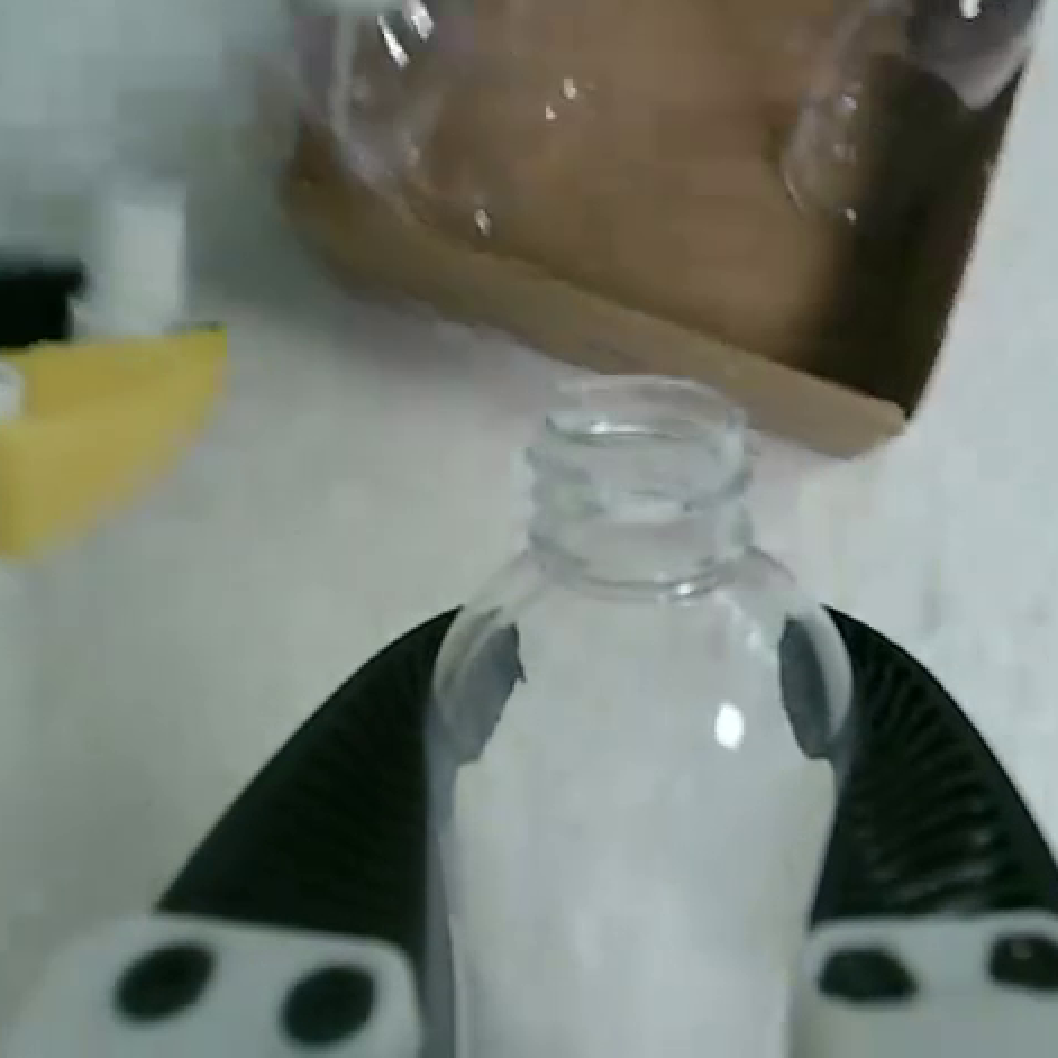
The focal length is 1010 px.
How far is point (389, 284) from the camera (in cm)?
27.7
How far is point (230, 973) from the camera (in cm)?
7.4
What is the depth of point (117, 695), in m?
0.269
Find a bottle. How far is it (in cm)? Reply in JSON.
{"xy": [636, 737], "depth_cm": 10.7}
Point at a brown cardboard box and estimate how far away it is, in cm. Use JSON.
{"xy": [645, 243], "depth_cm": 30.3}
